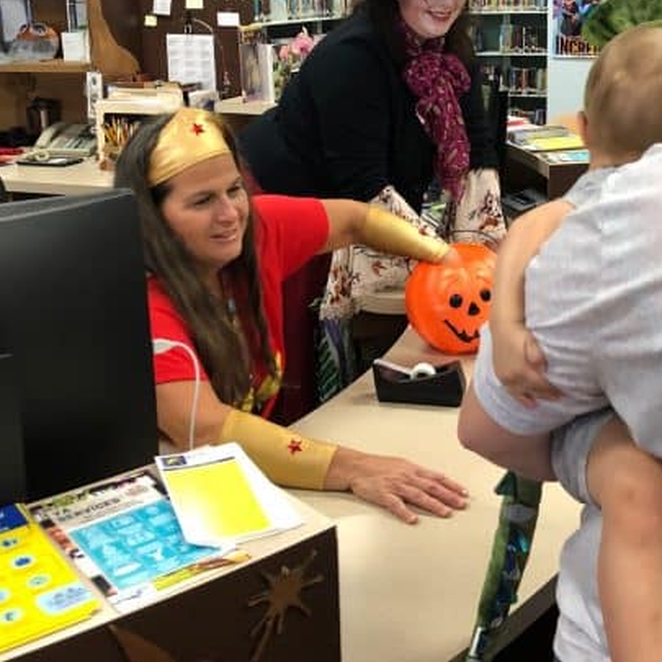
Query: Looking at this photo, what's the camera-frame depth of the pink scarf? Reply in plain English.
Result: The camera is 2.88m from the pink scarf.
